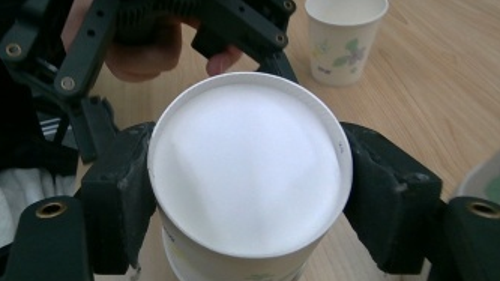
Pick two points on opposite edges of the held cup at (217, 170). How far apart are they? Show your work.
Actual size ≈ 4.9 cm
Edges: (155, 130), (321, 239)
Size in the image = sqrt((321 - 155)^2 + (239 - 130)^2) = 199 px
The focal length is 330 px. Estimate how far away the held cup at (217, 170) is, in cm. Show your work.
Depth = focal length * actual size / size in the image = 330 * 4.9 / 199 = 8.1 cm
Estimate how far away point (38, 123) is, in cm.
36.0
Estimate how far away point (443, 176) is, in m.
0.256
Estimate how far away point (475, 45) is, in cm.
35.1
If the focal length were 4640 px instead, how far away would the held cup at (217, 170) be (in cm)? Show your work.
Depth = focal length * actual size / size in the image = 4640 * 4.9 / 199 = 114.3 cm
